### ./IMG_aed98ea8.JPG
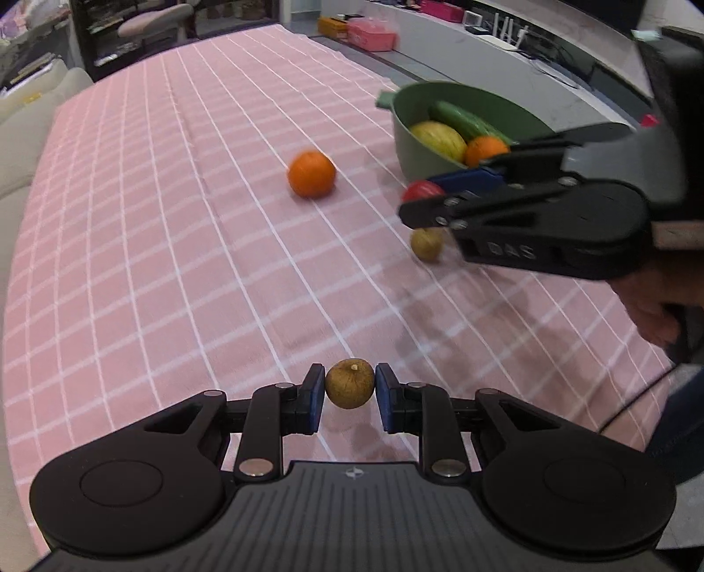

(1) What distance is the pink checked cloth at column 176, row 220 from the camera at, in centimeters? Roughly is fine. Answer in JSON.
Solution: {"answer_cm": 28}
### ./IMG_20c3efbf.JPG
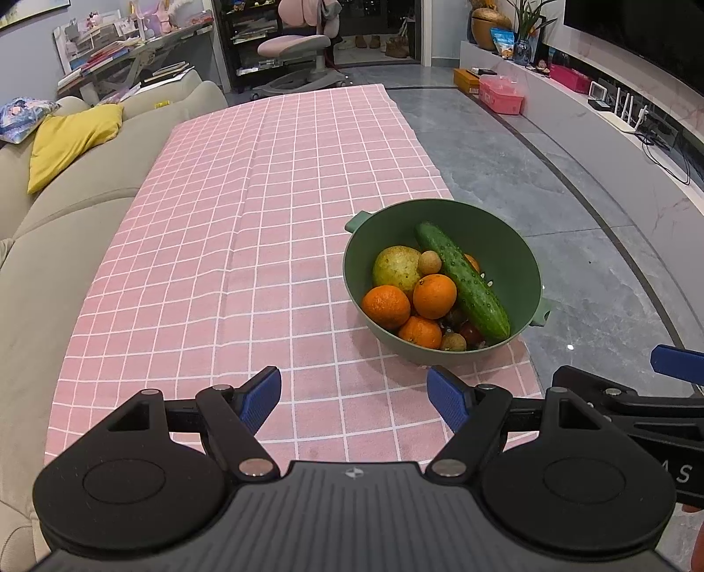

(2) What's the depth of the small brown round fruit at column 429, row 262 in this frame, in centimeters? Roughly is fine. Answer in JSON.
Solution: {"answer_cm": 32}
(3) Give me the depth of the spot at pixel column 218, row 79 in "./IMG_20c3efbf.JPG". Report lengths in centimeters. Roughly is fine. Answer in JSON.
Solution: {"answer_cm": 214}
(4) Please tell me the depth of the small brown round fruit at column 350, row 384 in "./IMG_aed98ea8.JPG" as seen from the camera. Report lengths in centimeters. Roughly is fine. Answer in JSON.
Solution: {"answer_cm": 14}
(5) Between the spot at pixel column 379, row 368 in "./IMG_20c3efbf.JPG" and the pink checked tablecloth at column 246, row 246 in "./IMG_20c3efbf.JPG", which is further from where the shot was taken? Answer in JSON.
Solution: {"answer": "pink checked tablecloth at column 246, row 246 in \"./IMG_20c3efbf.JPG\""}
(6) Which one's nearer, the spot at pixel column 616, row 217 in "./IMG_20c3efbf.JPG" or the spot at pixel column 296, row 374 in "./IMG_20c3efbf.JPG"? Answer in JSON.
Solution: {"answer": "spot at pixel column 296, row 374 in \"./IMG_20c3efbf.JPG\""}
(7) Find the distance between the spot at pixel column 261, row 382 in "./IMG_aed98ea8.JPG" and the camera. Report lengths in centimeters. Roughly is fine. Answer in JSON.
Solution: {"answer_cm": 21}
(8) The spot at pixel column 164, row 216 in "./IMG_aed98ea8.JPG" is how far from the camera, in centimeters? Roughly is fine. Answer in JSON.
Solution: {"answer_cm": 28}
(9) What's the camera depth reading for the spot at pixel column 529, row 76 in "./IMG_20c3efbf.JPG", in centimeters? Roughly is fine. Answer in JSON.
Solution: {"answer_cm": 144}
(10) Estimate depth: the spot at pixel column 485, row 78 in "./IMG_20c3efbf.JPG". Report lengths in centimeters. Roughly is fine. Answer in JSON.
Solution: {"answer_cm": 168}
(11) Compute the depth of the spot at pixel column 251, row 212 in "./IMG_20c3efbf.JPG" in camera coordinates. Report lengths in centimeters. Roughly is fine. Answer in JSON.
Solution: {"answer_cm": 50}
